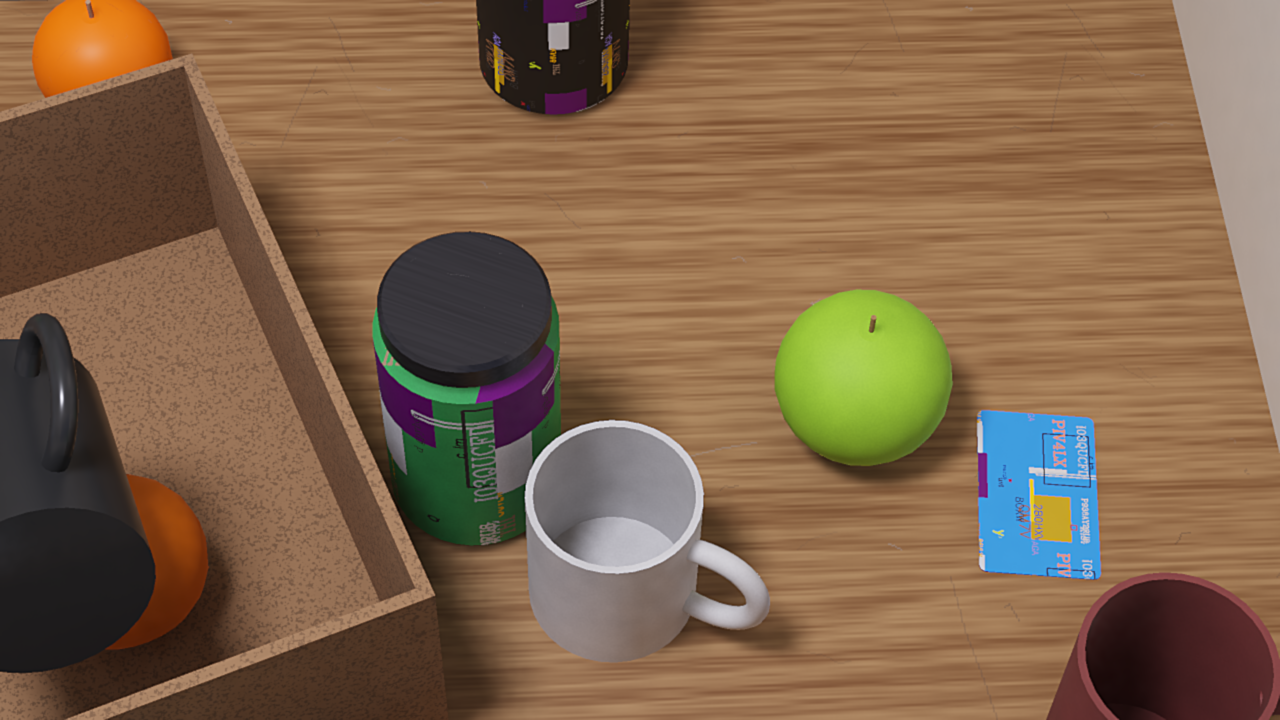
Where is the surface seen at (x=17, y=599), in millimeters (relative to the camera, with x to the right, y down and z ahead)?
(-232, 89, 858)

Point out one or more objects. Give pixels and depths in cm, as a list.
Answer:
- card (1037, 495): 104.8 cm

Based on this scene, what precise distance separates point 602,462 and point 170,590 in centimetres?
19.0

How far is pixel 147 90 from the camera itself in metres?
1.03

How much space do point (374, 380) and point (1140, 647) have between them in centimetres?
37.2

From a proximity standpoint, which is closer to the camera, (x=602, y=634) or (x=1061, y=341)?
(x=602, y=634)

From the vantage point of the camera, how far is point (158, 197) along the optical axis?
3.567ft

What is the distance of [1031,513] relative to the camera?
1042 millimetres

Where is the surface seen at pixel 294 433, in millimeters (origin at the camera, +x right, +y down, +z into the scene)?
(-159, 34, 1056)

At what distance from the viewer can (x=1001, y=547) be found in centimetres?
103.2

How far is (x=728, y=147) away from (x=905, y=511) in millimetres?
226

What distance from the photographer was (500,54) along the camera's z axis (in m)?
1.14

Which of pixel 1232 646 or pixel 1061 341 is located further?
pixel 1061 341

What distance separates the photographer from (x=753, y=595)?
0.95m

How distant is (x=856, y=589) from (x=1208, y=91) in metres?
0.34

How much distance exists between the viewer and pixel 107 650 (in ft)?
3.25

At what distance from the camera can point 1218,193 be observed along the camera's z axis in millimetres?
1151
